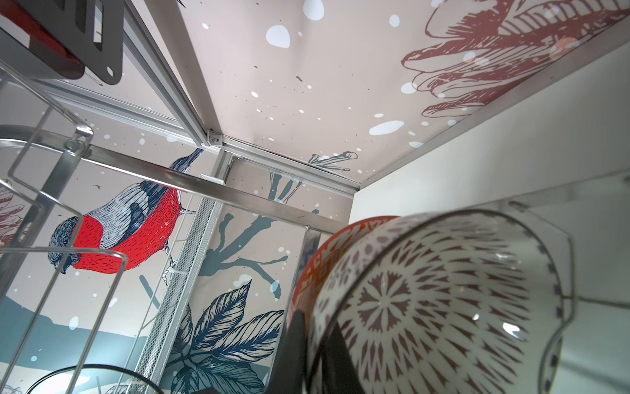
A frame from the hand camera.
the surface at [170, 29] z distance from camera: 30.7 cm
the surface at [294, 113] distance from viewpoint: 41.0 cm
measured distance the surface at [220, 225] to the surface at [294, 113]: 33.9 cm
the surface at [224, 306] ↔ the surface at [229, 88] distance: 46.4 cm
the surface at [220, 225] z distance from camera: 57.2 cm
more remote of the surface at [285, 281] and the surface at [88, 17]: The surface at [285, 281]
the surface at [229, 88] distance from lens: 39.5 cm
